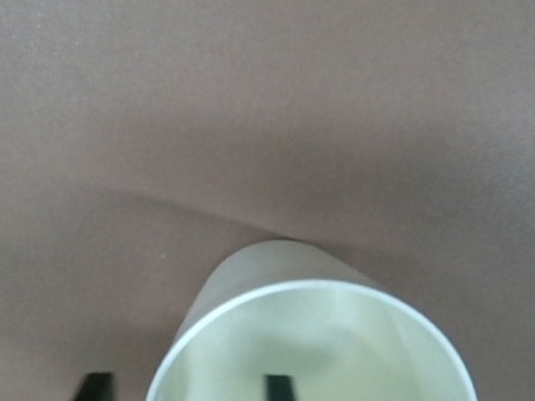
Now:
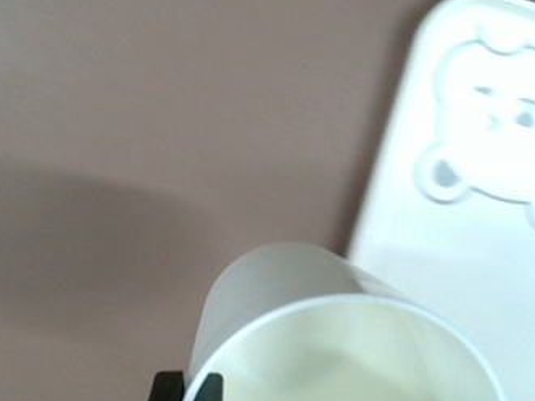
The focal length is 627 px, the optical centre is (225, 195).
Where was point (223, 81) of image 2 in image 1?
out of view
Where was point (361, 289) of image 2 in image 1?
moved
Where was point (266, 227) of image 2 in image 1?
out of view
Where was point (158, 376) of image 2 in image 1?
on the gripper
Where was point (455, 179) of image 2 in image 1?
out of view
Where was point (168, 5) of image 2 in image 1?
out of view
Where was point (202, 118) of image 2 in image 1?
out of view
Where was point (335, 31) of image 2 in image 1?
out of view
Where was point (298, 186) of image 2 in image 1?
out of view
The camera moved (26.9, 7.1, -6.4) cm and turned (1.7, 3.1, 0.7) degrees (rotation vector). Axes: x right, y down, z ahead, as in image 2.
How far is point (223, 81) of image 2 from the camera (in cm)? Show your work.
Match in image 1: out of view, so can't triangulate
Depth by eye ≈ 30.1 cm
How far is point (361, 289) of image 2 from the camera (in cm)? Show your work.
Match in image 1: it moved, so can't triangulate
Depth by eye ≈ 14.5 cm
